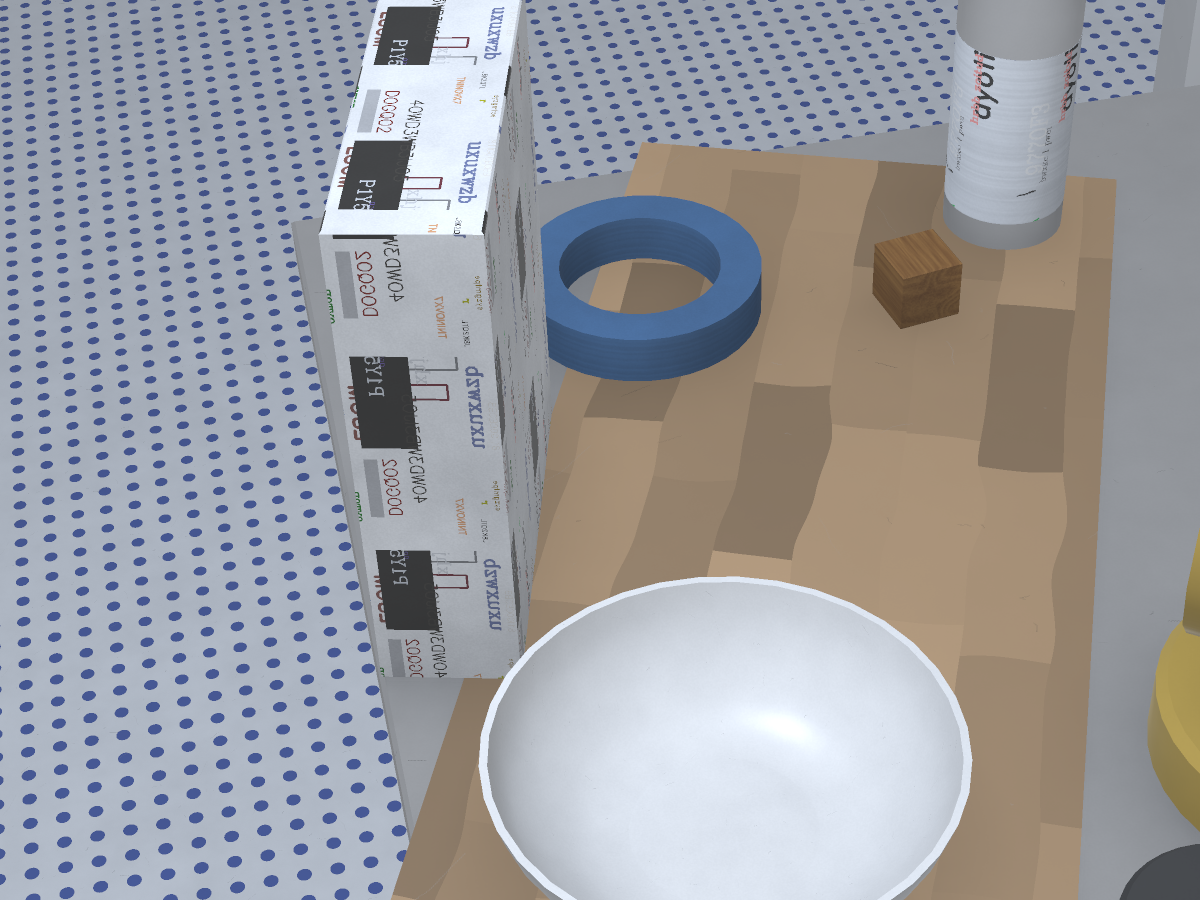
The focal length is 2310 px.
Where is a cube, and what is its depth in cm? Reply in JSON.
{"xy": [917, 278], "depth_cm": 106.2}
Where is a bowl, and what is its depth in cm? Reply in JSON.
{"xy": [725, 749], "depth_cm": 88.0}
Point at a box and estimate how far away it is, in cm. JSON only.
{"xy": [442, 332], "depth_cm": 80.5}
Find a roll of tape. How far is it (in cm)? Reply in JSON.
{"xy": [650, 334], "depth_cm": 104.4}
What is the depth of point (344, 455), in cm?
102.7
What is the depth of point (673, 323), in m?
1.05
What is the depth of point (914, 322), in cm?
107.9
